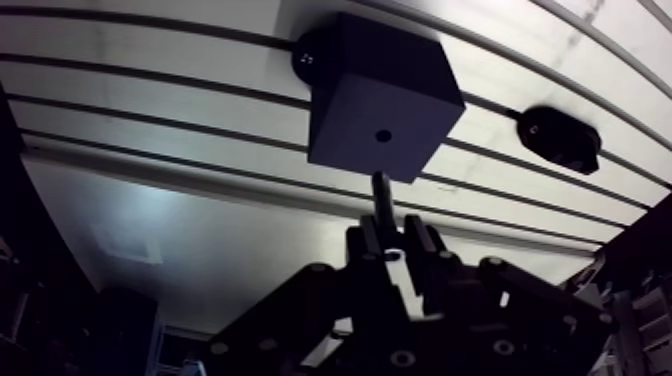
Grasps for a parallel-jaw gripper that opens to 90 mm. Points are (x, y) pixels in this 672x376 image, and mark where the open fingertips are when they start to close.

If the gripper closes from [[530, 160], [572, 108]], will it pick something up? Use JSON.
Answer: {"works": true}

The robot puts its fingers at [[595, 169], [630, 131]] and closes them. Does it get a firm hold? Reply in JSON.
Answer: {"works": false, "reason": "misses"}

